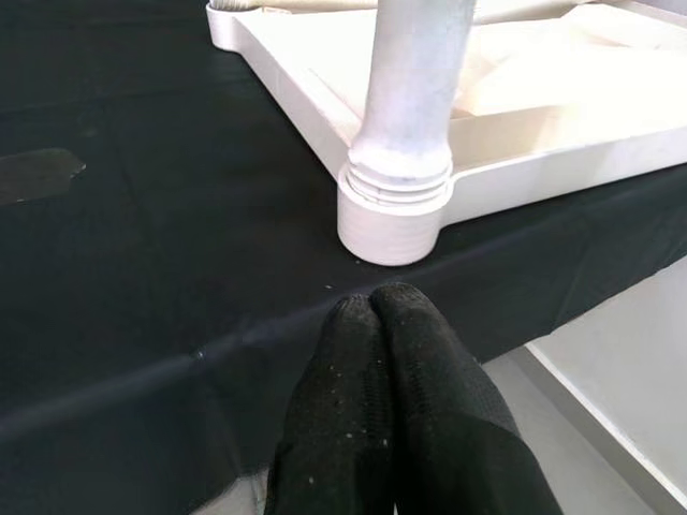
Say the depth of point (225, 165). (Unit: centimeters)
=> approx. 29.1 cm
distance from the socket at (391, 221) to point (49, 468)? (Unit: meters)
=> approx. 0.184 m
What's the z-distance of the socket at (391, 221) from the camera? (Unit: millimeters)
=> approx. 216 mm
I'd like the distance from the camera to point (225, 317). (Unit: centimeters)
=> approx. 20.6 cm
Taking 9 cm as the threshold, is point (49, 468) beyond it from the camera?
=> yes
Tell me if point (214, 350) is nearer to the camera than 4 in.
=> no
